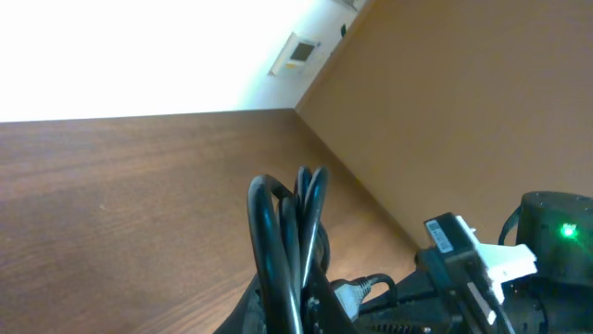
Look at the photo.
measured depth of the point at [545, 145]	27.8 inches
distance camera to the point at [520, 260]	8.4 inches
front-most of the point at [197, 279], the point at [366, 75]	the point at [197, 279]
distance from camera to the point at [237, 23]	24.4 inches
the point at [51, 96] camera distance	18.9 inches
